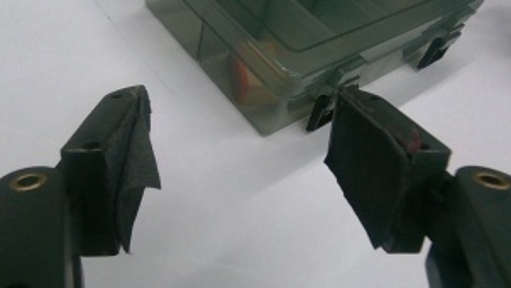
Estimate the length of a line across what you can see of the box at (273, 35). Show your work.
Physical size ~ 19.1 cm
Edges: (173, 35), (459, 35)
Apparent size = 459 - 173 = 286 px
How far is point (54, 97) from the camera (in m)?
0.18
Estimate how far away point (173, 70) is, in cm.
21.3
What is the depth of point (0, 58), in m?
0.19
